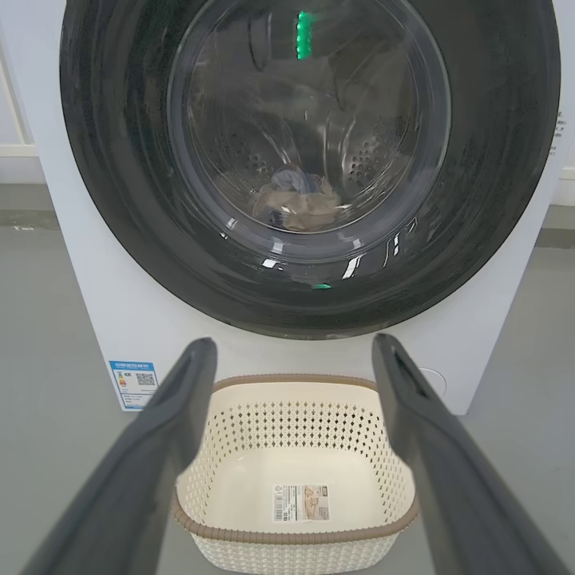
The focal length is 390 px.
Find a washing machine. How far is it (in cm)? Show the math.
Pixel: (304, 148)
Opposite edges: (54, 206), (547, 206)
Size in pixels = 547 - 54 = 493 px
Actual size ≈ 55.7 cm
Distance from the camera = focal length · actual size / size in pixels = 390 · 55.7 / 493 = 44.1 cm
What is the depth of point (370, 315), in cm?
45.7
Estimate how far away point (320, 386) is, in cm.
54.6
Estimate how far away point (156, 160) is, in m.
0.403
